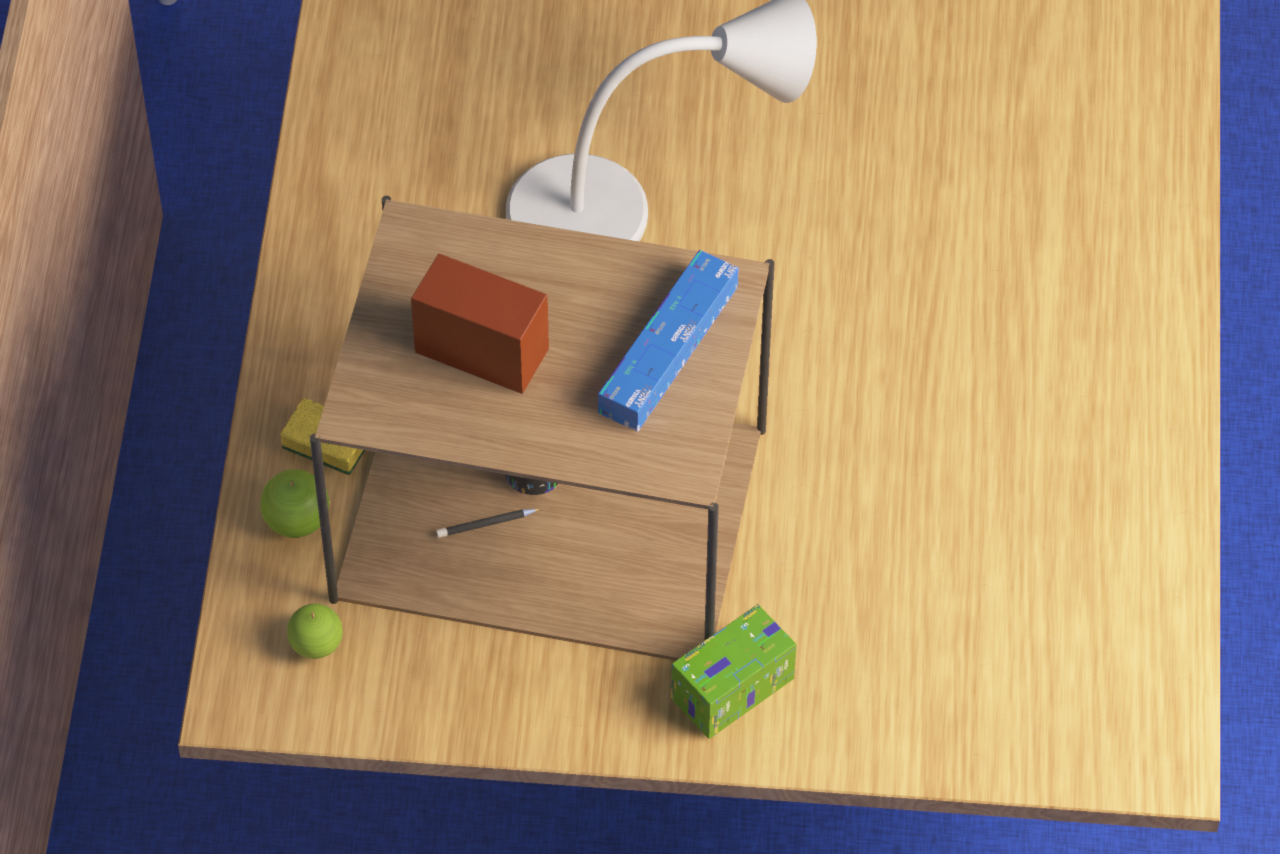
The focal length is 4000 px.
distance from camera to the box at (668, 340)? Answer in a sentence.
The range from the camera to the box at (668, 340) is 4.14 metres.
The pen at (483, 522) vs the surface at (188, 598): is the first one farther from the camera?
no
Give the depth of the surface at (769, 23) relative to the camera. Answer in a sentence.
The distance from the camera to the surface at (769, 23) comes out to 4.47 metres.
